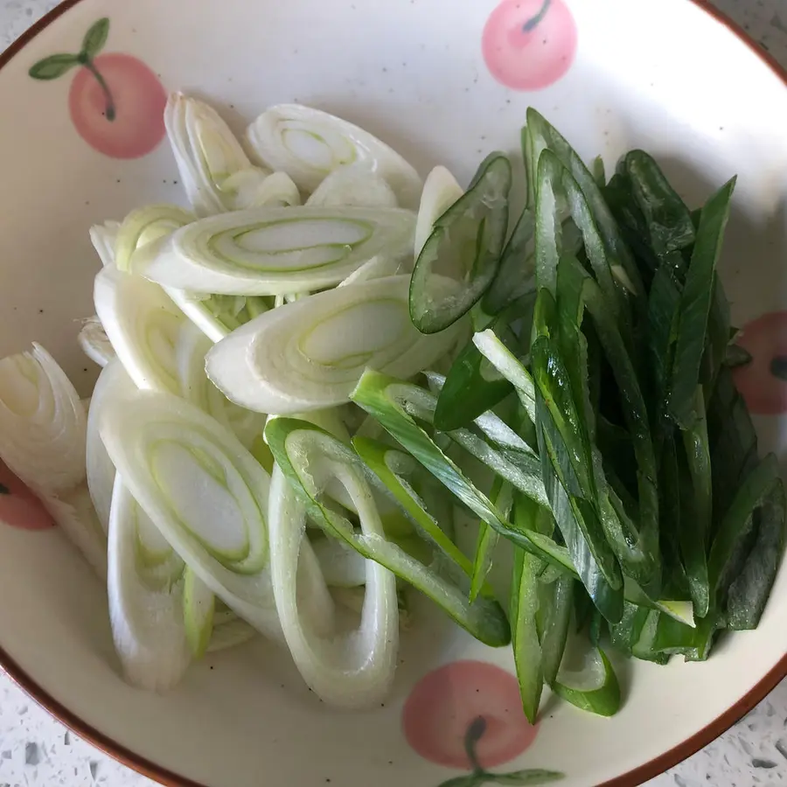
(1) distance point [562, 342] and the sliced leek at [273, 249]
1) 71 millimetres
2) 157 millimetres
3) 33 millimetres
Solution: 1
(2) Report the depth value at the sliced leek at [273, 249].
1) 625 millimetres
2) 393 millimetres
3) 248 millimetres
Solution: 3
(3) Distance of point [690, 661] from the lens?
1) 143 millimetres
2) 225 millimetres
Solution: 2
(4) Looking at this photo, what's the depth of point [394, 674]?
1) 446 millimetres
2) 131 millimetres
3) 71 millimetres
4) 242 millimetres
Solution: 4
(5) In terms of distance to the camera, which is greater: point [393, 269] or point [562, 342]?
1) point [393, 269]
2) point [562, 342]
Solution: 1
